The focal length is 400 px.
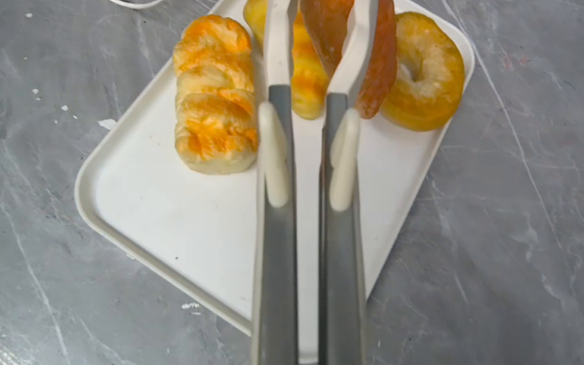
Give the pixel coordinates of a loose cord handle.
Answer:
(129, 5)

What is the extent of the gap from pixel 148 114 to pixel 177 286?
12.9cm

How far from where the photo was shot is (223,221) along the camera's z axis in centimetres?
30.1

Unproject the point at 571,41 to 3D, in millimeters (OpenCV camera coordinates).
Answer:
(281, -133, 390)

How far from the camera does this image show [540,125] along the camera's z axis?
0.356 meters

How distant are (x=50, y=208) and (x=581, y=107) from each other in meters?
0.460

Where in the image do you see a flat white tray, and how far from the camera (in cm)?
(179, 226), 29.7 cm

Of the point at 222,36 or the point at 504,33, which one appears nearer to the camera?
the point at 222,36

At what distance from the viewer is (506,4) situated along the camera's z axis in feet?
1.302

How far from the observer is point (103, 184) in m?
0.301

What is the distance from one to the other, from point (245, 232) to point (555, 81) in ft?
1.052

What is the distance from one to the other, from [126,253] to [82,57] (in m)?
0.161

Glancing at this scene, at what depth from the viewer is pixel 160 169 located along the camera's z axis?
308 millimetres

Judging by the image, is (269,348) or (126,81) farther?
(126,81)

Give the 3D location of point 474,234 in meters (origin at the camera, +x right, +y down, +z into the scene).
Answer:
(0.147, 0.039, 0.317)

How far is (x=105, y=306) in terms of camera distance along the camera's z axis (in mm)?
279

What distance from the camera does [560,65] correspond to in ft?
1.244

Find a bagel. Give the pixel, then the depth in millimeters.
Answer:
(427,71), 321 millimeters

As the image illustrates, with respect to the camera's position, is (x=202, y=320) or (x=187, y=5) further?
(x=187, y=5)

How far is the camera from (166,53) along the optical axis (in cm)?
34.4
